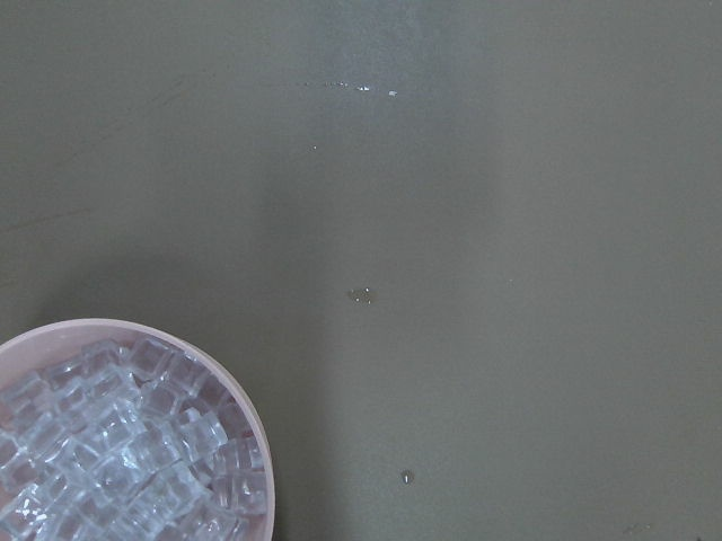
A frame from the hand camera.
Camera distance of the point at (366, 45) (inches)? 15.5
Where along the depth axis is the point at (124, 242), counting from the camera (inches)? 15.3
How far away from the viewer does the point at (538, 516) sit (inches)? 14.6
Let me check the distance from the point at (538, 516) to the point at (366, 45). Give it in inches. 14.5
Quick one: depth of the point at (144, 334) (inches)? 12.4
